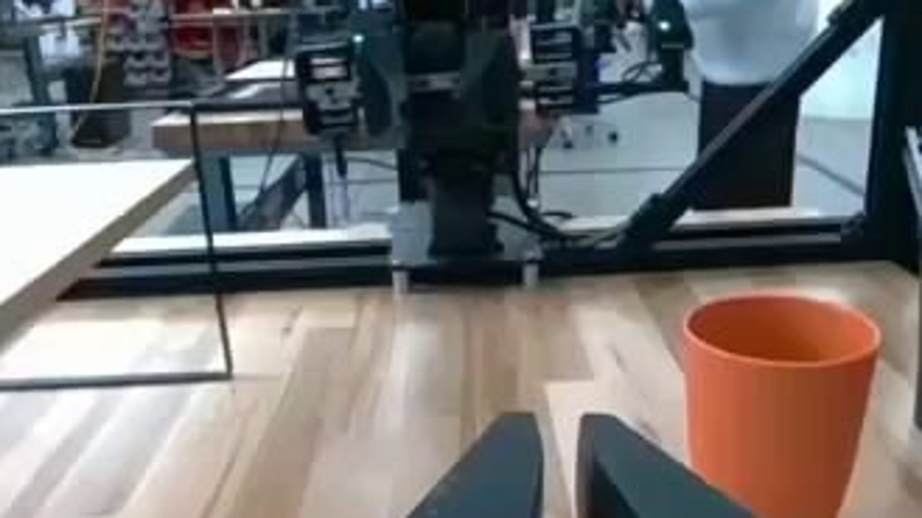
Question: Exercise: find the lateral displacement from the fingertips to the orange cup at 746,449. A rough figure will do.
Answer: The side-to-side move that centers the gripper on the orange cup at 746,449 is 0.09 meters right.

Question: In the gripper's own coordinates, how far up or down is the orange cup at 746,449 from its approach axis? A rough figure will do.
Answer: The up/down offset of the orange cup at 746,449 from the tool axis, in the end effector's frame, is 0.12 meters down.

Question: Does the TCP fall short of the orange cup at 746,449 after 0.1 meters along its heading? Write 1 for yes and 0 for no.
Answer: 1

